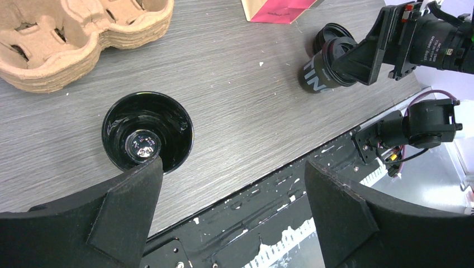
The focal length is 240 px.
Please report the left/right offset of the paper bag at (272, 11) from the gripper. Tell me briefly.

0.069 meters right to line up with the paper bag.

Is the brown pulp tray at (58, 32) on the gripper's right or left side? Tell me briefly.

Left, no doubt.

From the tips of the fingers, how far is it to the black cup at (147, 125)? Tell me briefly.

Approximately 0.188 meters.

what's the forward distance to the paper bag from the fingertips along the tool axis
Tell me briefly.

About 0.380 meters.

remaining end effector advance to the brown pulp tray? Tell me briefly.

Roughly 0.198 meters ahead of the tips.

